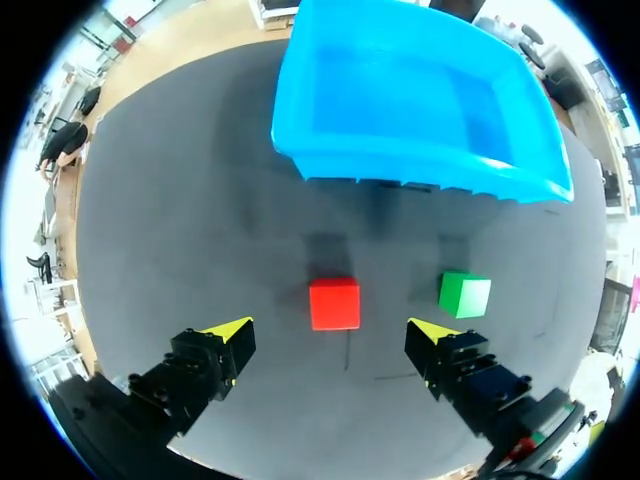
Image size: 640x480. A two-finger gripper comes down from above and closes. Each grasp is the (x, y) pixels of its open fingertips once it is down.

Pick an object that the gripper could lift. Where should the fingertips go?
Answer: [[454, 331], [458, 248]]

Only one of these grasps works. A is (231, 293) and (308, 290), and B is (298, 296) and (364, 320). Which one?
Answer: B

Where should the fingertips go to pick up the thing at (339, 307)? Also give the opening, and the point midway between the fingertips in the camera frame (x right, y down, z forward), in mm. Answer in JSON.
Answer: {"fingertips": [[298, 299], [372, 297]], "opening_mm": 52, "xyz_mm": [4, 38, 143]}

